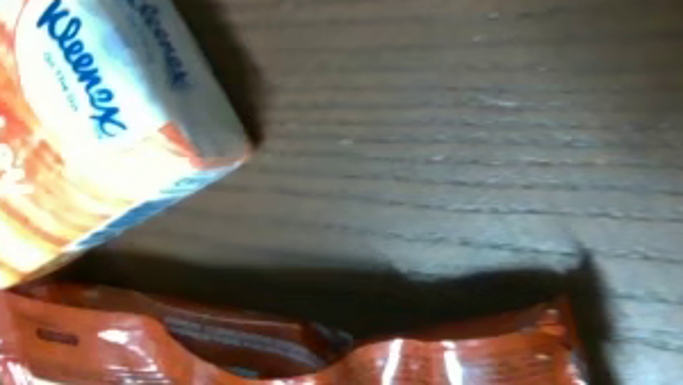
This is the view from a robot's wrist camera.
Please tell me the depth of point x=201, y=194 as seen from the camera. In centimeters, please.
18.7 cm
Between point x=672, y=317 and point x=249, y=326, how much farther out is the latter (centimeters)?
3.5 cm
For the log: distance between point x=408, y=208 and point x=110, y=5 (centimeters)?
7.4 cm
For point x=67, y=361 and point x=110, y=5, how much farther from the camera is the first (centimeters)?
3.6 cm
